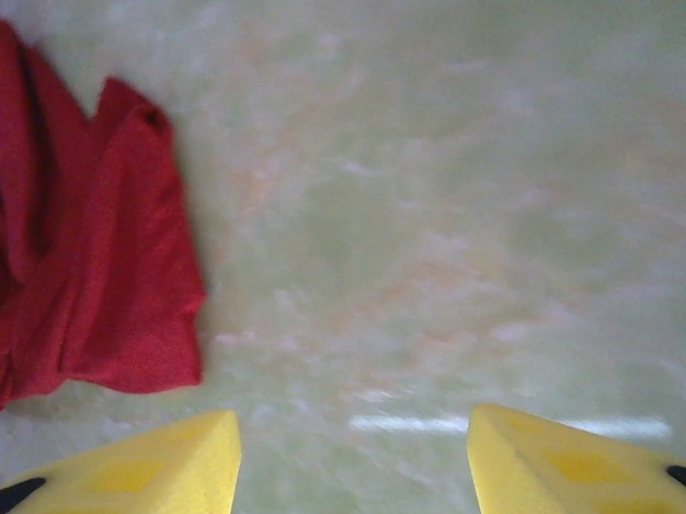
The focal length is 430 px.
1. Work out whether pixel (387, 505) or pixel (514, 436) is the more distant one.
Pixel (387, 505)
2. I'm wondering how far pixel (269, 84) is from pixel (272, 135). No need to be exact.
1 in
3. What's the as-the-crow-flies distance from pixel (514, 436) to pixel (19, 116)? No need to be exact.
15 in
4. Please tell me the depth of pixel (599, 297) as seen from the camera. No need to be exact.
7 in
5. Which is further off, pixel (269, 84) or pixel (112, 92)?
Pixel (112, 92)
